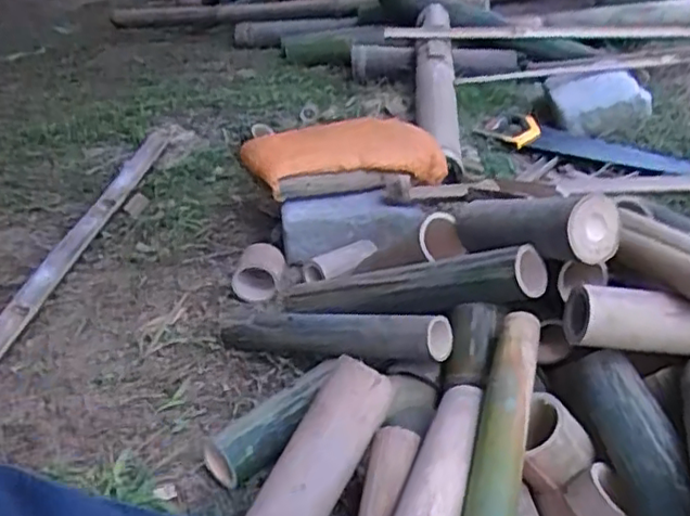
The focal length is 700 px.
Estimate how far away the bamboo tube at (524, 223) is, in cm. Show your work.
Edges: (456, 228), (620, 228)
Actual span ≈ 17.6 cm
Span in the image = 620 - 456 = 164 px
Depth = focal length · actual span / span in the image = 700 · 17.6 / 164 = 75.1 cm
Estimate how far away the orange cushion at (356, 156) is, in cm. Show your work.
Edges: (244, 166), (440, 145)
Actual span ≈ 31.8 cm
Span in the image = √((440 - 244)² + (166 - 145)²) = 197 px
Depth = focal length · actual span / span in the image = 700 · 31.8 / 197 = 113.0 cm
